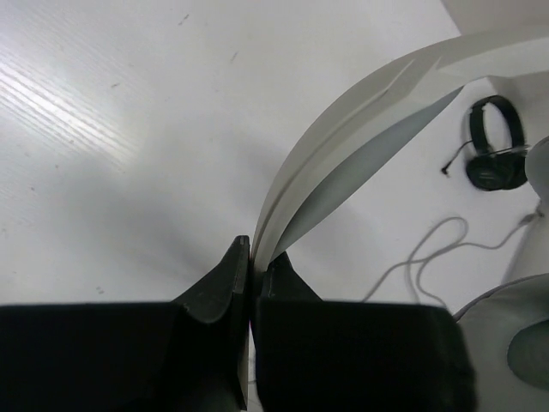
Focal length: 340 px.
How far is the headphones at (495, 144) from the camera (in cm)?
61.2
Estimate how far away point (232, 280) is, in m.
0.096
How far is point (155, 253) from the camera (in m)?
0.376
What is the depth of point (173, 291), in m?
0.391
